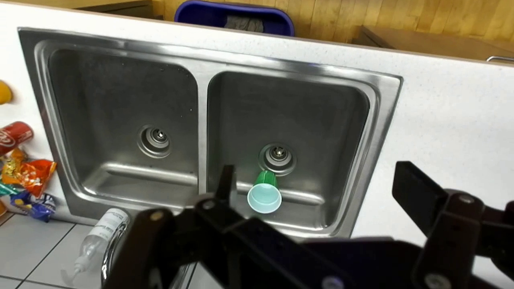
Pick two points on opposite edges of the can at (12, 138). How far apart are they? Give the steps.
Actual size ≈ 5.4 cm
Endpoints: (5, 126), (17, 145)
Size in pixels = √((17 − 5)² + (145 − 126)²) = 22 px
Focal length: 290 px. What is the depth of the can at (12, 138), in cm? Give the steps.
Depth = focal length × actual size ÷ size in pixels = 290 × 5.4 ÷ 22 = 71.2 cm
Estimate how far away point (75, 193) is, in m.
0.855
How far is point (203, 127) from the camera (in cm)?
70.1
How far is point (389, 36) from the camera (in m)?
1.044
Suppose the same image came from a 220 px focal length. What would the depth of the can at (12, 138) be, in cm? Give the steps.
Depth = focal length × actual size ÷ size in pixels = 220 × 5.4 ÷ 22 = 54.0 cm
